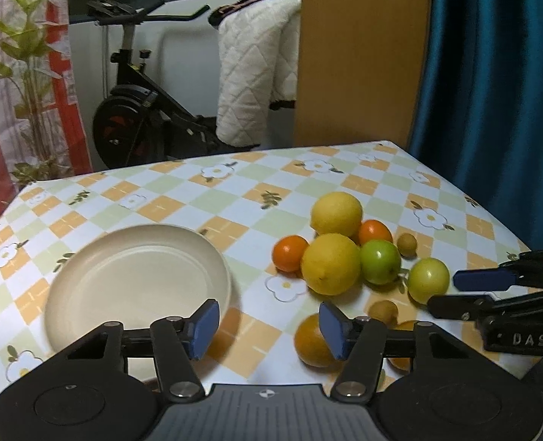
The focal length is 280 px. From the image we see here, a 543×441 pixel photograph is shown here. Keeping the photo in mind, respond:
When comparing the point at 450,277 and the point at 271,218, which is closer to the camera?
the point at 450,277

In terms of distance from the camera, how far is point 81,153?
3.157ft

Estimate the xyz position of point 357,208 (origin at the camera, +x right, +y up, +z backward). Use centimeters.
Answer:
(10.0, 1.5, -31.8)

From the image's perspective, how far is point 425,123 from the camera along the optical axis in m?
0.61

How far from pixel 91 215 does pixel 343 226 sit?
0.36 meters

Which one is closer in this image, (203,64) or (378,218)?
(378,218)

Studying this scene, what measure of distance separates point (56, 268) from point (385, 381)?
1.273 ft

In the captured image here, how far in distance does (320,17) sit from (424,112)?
34.3 cm

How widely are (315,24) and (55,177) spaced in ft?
3.36

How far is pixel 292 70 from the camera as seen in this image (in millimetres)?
801

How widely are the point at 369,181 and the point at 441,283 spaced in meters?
0.27

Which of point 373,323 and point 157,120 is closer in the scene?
point 373,323

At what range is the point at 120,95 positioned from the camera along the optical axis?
3.545 feet

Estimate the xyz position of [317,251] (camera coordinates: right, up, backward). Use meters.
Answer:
(0.042, -0.028, -0.253)

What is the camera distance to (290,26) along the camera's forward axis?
719 millimetres

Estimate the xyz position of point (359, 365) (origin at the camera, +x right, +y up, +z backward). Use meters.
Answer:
(0.025, -0.040, -0.068)

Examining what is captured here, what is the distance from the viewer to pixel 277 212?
0.39m

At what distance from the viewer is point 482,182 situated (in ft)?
1.67

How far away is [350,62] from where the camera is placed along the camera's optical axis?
597 millimetres

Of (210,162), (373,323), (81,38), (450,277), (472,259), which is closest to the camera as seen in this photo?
(373,323)

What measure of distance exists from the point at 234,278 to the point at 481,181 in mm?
581

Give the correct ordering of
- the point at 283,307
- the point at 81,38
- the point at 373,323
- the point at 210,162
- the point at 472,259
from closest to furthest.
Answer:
1. the point at 373,323
2. the point at 283,307
3. the point at 472,259
4. the point at 210,162
5. the point at 81,38

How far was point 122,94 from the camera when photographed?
107.1 cm
